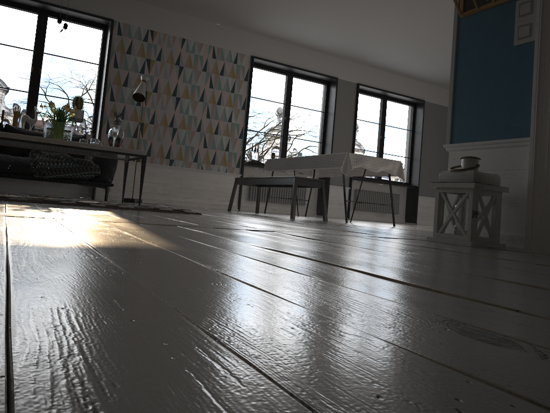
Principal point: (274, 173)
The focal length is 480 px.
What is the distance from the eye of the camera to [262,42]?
8.20 m

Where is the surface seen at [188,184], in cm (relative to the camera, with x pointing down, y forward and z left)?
(17, 749, 137)

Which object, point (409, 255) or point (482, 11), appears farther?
point (482, 11)

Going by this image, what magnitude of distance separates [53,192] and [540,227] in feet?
20.6

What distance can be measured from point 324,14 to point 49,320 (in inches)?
280

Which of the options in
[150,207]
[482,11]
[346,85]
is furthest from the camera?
[346,85]

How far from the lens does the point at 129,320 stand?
17.5 inches

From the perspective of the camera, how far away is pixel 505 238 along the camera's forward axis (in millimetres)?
2571

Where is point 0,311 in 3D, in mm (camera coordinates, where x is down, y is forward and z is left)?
(127, 439, 254)

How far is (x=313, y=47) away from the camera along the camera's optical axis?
8.51m

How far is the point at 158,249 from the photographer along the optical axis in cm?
104

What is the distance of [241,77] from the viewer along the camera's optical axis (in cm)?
799

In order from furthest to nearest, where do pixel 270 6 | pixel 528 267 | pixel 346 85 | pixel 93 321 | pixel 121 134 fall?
pixel 346 85 → pixel 270 6 → pixel 121 134 → pixel 528 267 → pixel 93 321

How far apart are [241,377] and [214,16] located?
7.68 metres

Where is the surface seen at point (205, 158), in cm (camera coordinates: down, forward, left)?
(-25, 765, 111)

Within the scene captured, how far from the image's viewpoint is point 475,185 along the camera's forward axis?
94.1 inches

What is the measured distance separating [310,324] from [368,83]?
9256mm

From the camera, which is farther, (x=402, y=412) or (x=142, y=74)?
(x=142, y=74)

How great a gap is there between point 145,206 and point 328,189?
5.35 m

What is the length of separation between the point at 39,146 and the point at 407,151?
7.96 metres

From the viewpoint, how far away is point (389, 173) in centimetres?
566

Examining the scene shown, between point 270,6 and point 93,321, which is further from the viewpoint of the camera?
point 270,6

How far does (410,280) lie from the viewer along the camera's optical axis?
0.88 m
